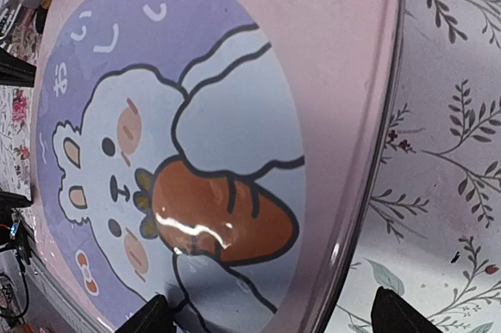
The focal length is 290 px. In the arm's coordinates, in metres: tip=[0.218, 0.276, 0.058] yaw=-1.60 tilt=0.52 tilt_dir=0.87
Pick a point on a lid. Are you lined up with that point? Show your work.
Lid: pixel (210, 103)
Where the gripper would land: (273, 310)
Gap right in the picture ≈ -0.011 m
Gap up in the picture ≈ 0.069 m
Picture right, in the arm's axes = (cos(yaw), sin(yaw)) = (cos(-1.60), sin(-1.60)) = (-0.029, -1.000)
Picture up, in the arm's axes = (-sin(yaw), cos(yaw)) = (1.000, -0.029)
Move = gap right × picture right + gap up × picture up = -0.011 × (-0.029, -1.000) + 0.069 × (1.000, -0.029) = (0.069, 0.009) m
New position = tip + move = (0.218, 0.276) + (0.069, 0.009) = (0.287, 0.285) m
Distance to move = √(0.069² + 0.009²) = 0.070 m
Lined up (within 0.02 m)? 0.070 ≥ 0.02, so no
